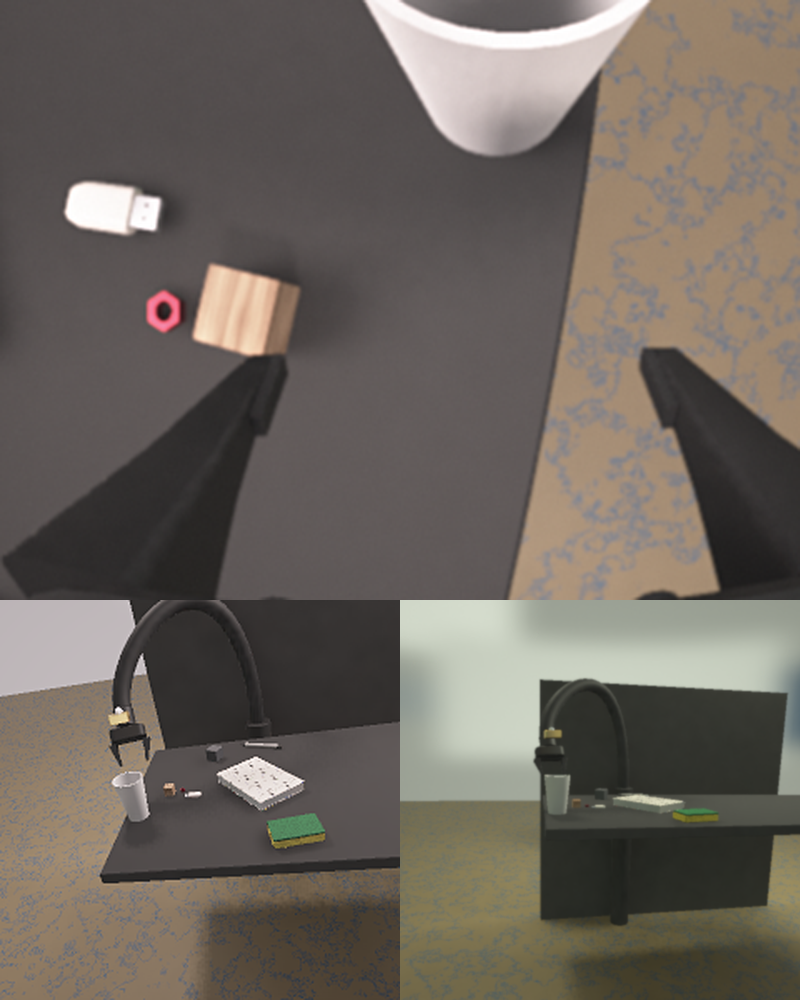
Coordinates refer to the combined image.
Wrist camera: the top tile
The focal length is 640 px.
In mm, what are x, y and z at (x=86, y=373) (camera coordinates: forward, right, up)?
(243, -130, -32)

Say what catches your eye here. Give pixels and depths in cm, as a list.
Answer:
- nut [158,305]: 23.6 cm
- USB stick [113,208]: 23.5 cm
- block [247,312]: 20.9 cm

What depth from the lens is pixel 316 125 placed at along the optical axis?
0.237 metres

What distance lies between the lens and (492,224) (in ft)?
0.744

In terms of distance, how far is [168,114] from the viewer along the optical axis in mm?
246

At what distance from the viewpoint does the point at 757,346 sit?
0.815 metres

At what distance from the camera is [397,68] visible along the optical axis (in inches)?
9.23

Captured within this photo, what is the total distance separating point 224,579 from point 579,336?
2.285 feet

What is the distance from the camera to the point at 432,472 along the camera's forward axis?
22.4 centimetres

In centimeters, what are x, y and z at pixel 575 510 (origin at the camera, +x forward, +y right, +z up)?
(83.6, 23.9, -29.6)

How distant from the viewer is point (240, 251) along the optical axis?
23.8 centimetres

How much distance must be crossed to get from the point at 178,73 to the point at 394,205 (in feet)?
0.363

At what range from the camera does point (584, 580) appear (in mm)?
828
